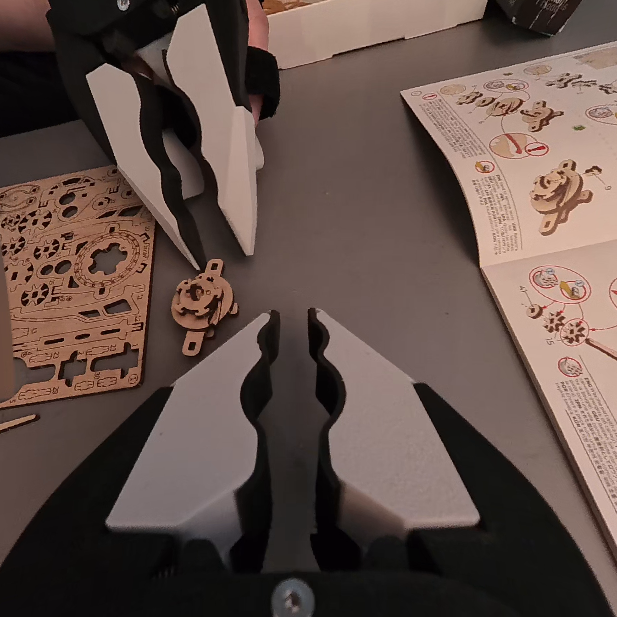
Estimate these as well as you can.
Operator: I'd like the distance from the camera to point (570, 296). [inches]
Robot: 6.6 in
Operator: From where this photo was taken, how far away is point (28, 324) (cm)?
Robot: 19.5 cm
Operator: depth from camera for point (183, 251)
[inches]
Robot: 7.6 in
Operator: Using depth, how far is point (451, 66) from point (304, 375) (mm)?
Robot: 238 mm
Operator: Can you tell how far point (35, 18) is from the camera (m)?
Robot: 0.267 m
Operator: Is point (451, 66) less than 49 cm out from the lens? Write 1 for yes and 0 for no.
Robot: 1
